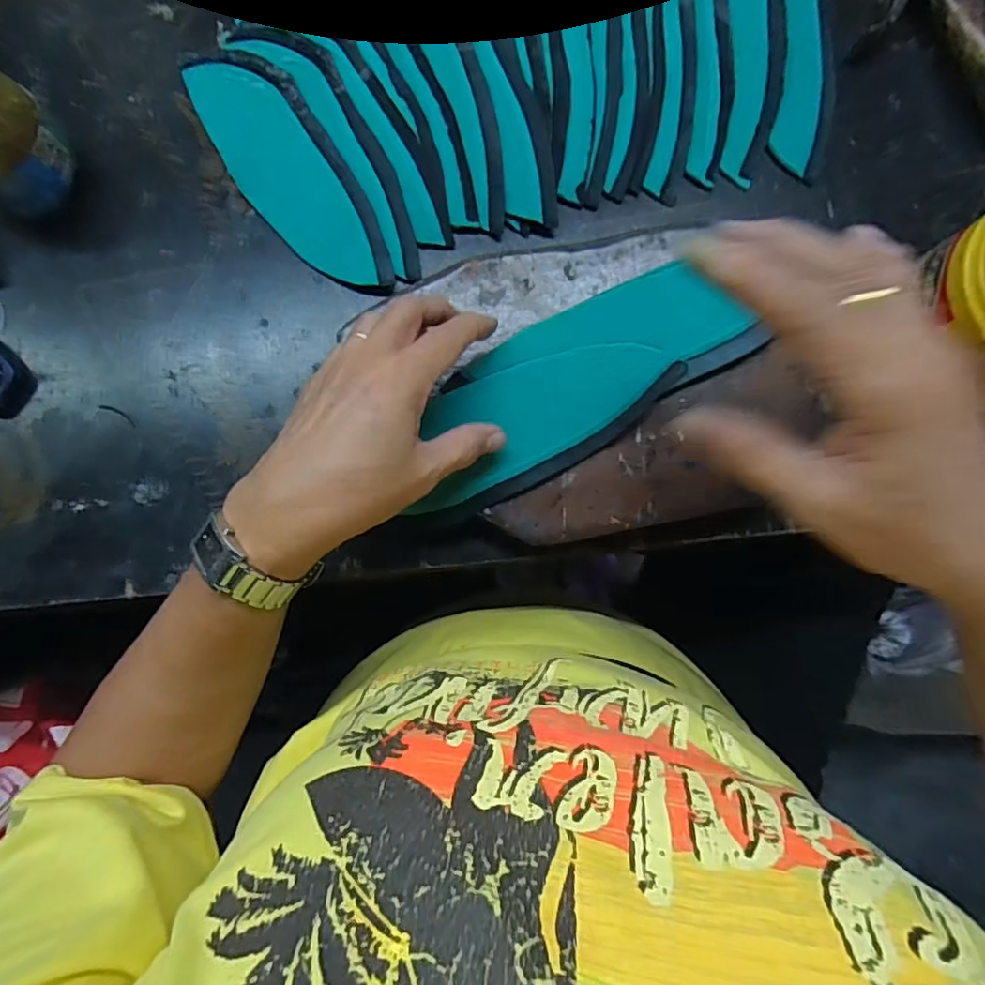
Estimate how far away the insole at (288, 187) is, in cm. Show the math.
Edge pixels: (212, 57), (366, 288)
Real span: about 18.3 cm
Span in the image = sqrt((366 - 212)^2 + (288 - 57)^2) = 278 px
Focal length: about 560 px
Depth = focal length * real span / span in the image = 560 * 18.3 / 278 = 36.9 cm
